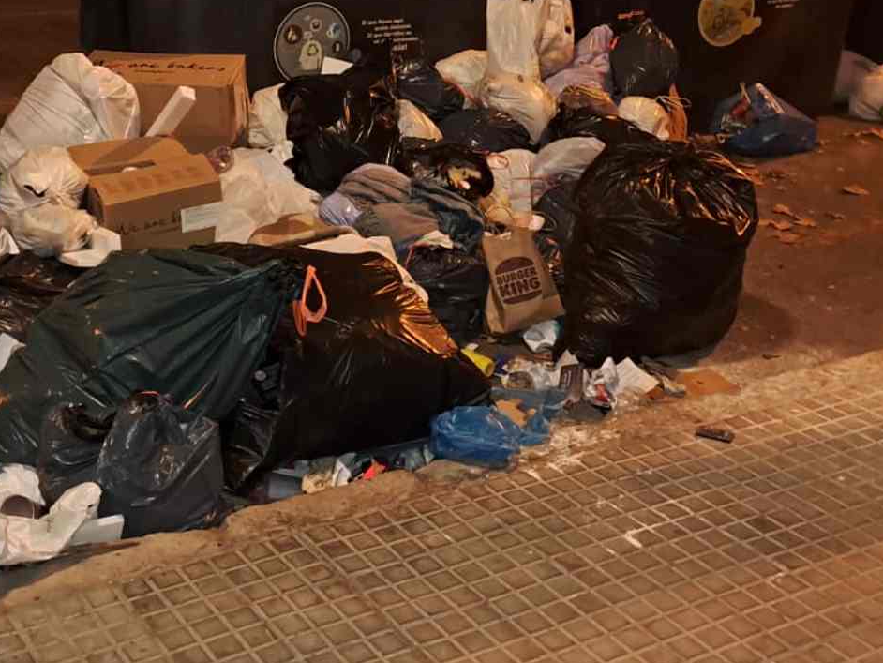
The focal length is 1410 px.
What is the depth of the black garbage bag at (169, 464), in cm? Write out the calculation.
Opposite edges: (152, 392), (152, 534)
Physical size ≈ 28.6 cm
Size in the image = 534 - 392 = 142 px
Depth = focal length · physical size / size in the image = 1410 · 28.6 / 142 = 284.0 cm
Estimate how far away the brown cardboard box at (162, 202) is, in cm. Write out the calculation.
Opposite edges: (88, 198), (221, 198)
Physical size ≈ 36.5 cm
Size in the image = 221 - 88 = 133 px
Depth = focal length · physical size / size in the image = 1410 · 36.5 / 133 = 387.0 cm
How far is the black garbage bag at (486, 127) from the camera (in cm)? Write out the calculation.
Opposite edges: (439, 122), (531, 139)
Physical size ≈ 33.6 cm
Size in the image = √((531 - 439)² + (139 - 122)²) = 94 px
Depth = focal length · physical size / size in the image = 1410 · 33.6 / 94 = 504.0 cm
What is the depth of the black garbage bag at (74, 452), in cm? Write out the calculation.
Opposite edges: (82, 403), (52, 502)
Physical size ≈ 20.8 cm
Size in the image = √((82 - 52)² + (502 - 403)²) = 103 px
Depth = focal length · physical size / size in the image = 1410 · 20.8 / 103 = 284.7 cm
